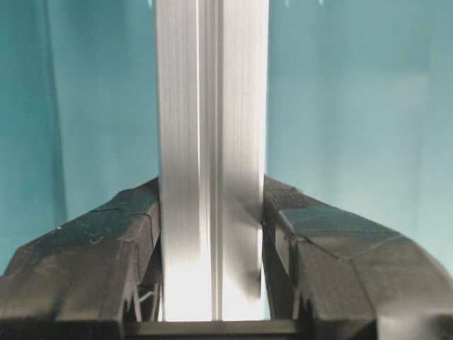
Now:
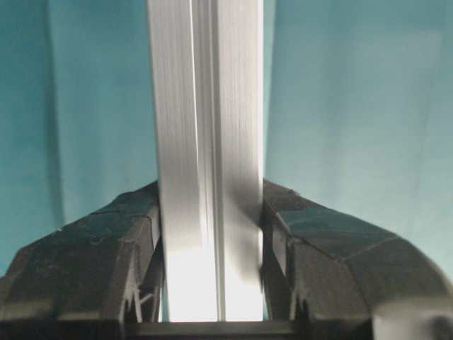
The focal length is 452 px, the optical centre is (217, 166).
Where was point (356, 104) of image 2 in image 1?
[348, 98]
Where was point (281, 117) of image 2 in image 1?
[277, 112]
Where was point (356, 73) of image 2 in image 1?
[347, 68]
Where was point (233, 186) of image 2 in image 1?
moved
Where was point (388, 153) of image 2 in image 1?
[380, 144]
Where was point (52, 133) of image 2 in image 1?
[61, 132]
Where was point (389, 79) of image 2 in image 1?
[379, 73]
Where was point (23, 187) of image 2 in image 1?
[34, 184]
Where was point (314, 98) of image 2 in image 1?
[308, 93]
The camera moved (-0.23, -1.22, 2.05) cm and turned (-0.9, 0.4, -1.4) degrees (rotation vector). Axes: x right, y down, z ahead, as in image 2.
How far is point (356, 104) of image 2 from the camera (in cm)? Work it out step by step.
Match in image 1: (348, 98)
Lens distortion: small
Without the rotation = (348, 98) rotated by (0.9, -0.4, 1.4) degrees = (347, 94)
Disparity in y = 94 - 104 = -10 px
Pixels from centre = 94 - 166 = -72 px
Depth = (focal length * move down - pixels from centre * move ahead) / disparity = (452 * (-1.22) - (-72) * 2.05) / (-10) = (-551.44 - (-147.6)) / (-10) = -403.84 / (-10) = 40.4 cm
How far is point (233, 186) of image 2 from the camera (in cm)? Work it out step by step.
Match in image 1: it moved, so can't triangulate
Depth ≈ 12.7 cm
